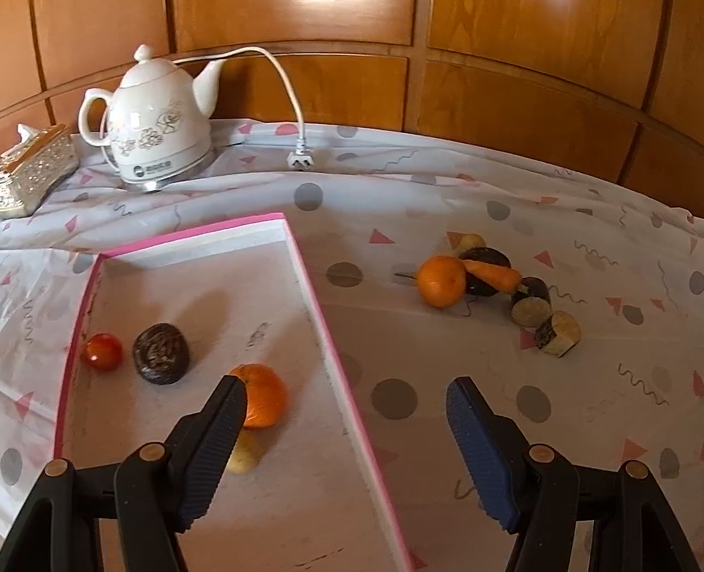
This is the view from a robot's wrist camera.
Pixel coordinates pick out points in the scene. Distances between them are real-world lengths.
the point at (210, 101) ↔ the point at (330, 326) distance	36 centimetres
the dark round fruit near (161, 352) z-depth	21 centimetres
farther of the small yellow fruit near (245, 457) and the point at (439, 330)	the point at (439, 330)
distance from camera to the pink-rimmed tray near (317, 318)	23 centimetres
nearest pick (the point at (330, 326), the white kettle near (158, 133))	the point at (330, 326)
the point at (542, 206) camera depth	39 centimetres
